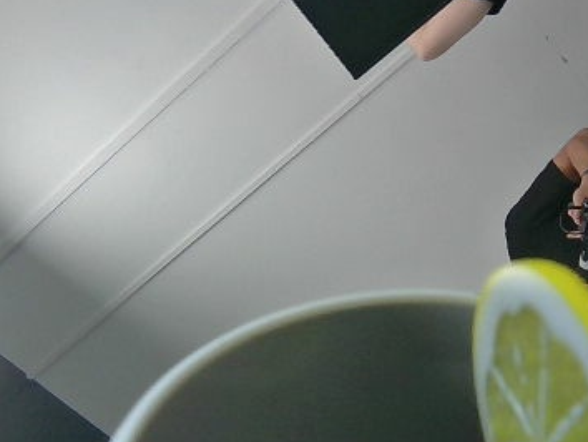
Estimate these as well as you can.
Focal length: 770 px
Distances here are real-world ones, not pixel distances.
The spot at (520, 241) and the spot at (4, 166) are 1.75 m apart.
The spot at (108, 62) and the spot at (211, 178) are 0.50 m apart.
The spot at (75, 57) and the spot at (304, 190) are 0.87 m apart.
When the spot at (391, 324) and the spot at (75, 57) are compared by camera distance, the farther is the spot at (75, 57).
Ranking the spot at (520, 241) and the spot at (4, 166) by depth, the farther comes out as the spot at (4, 166).
